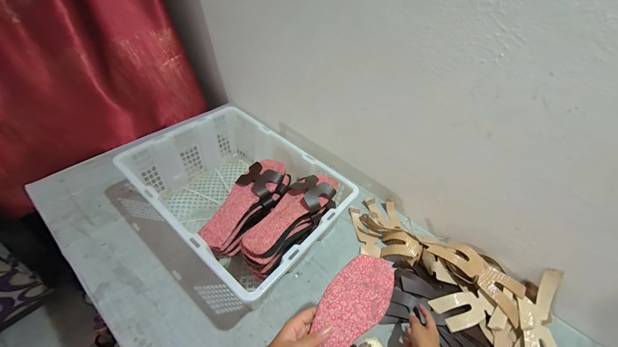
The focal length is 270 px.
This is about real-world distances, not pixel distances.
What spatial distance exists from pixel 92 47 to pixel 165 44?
21.7cm

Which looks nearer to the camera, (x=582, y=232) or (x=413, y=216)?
(x=582, y=232)

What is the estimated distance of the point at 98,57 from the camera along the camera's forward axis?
0.814 m

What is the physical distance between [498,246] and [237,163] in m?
0.757

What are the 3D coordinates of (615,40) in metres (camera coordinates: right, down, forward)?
(0.422, -0.184, 0.369)

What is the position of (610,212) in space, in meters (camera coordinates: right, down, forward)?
(0.530, 0.069, 0.471)

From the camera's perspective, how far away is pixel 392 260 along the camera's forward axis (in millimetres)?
683

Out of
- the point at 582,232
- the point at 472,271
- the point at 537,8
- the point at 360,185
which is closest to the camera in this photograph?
the point at 537,8

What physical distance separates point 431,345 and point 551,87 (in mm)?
478

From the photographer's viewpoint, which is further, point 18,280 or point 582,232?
point 18,280

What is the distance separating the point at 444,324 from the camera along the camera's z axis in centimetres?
58.1

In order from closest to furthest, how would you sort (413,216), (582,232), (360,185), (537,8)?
(537,8), (582,232), (413,216), (360,185)

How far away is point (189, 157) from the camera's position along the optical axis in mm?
788

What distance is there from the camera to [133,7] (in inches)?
33.61

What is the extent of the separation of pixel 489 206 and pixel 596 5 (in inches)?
15.67

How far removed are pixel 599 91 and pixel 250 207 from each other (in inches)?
24.90

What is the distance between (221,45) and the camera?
3.438ft

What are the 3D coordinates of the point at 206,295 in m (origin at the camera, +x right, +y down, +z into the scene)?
(-0.227, 0.271, 0.593)

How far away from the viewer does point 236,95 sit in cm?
113.1

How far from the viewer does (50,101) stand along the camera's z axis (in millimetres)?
759

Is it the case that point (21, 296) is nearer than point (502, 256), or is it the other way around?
point (502, 256)

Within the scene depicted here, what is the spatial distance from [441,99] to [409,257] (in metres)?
0.383

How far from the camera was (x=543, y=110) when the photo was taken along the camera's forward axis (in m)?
0.461
